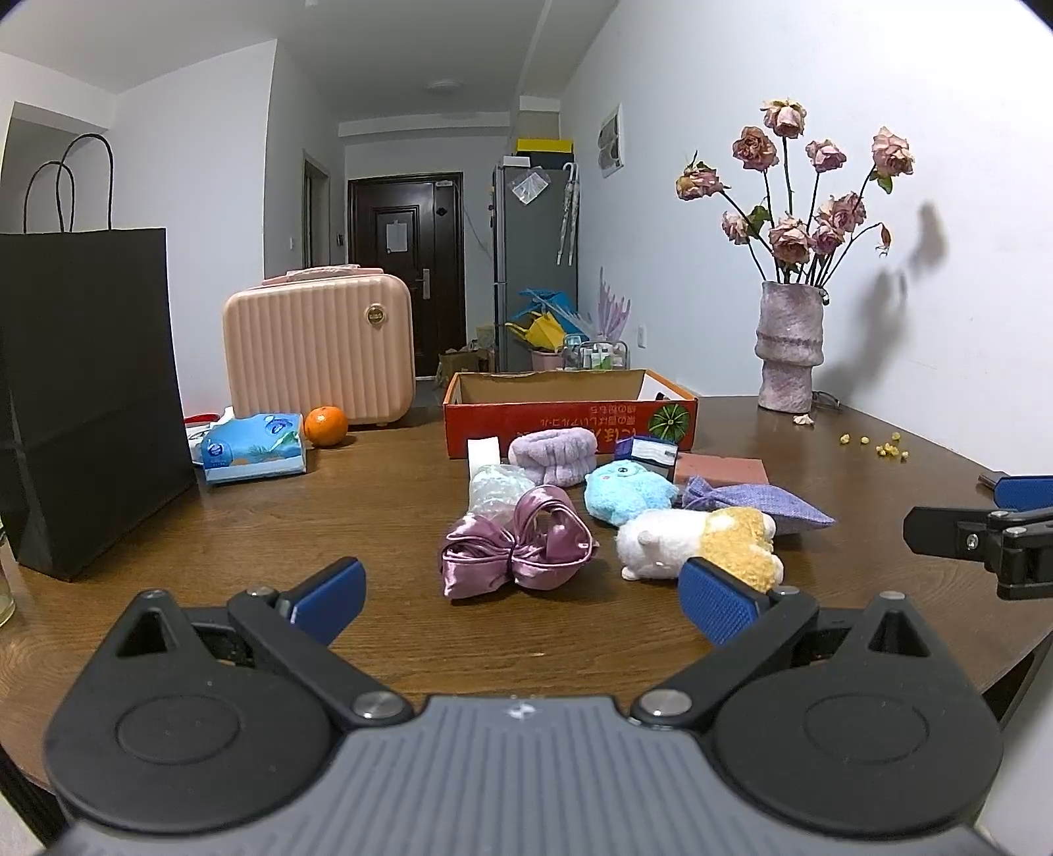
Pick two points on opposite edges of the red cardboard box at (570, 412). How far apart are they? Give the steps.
Real size ≈ 32.0 cm
Endpoints: (444, 415), (696, 410)
Size in the image = √((696 − 444)² + (415 − 410)²) = 252 px
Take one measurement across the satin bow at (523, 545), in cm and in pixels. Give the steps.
Real size ≈ 10.3 cm
Endpoints: (443, 578), (583, 522)
Size in the image = √((583 − 443)² + (578 − 522)²) = 151 px
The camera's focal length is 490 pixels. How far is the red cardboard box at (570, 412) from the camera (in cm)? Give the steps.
Depth = focal length × real size / size in the image = 490 × 32.0 / 252 = 62.2 cm
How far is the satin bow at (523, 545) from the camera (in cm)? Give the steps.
Depth = focal length × real size / size in the image = 490 × 10.3 / 151 = 33.4 cm
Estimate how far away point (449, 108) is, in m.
3.793
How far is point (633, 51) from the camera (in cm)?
173.4
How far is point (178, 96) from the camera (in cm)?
196.2
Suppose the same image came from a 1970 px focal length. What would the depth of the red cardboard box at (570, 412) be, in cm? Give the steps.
Depth = focal length × real size / size in the image = 1970 × 32.0 / 252 = 250.2 cm
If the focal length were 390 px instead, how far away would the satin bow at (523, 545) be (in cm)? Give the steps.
Depth = focal length × real size / size in the image = 390 × 10.3 / 151 = 26.6 cm
